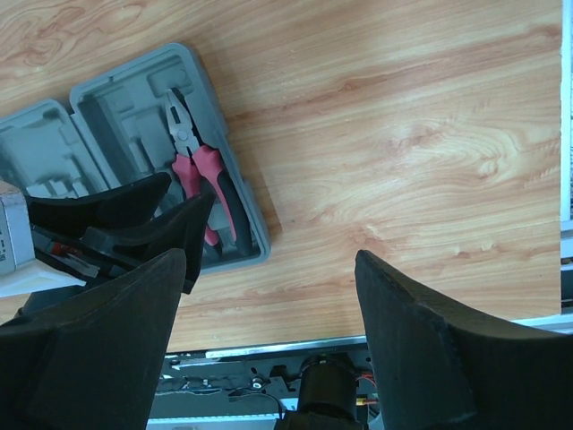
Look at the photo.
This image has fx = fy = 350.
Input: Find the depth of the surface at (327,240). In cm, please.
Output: The surface at (327,240) sits 34.1 cm from the camera.
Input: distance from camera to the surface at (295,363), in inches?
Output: The range from the camera to the surface at (295,363) is 16.3 in.
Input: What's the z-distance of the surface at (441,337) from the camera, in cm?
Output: The surface at (441,337) is at a depth of 6.9 cm.
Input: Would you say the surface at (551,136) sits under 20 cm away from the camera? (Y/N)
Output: N.
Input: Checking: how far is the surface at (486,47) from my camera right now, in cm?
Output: From the viewpoint of this photo, the surface at (486,47) is 25.0 cm away.
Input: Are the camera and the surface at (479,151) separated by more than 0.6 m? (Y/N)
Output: N.
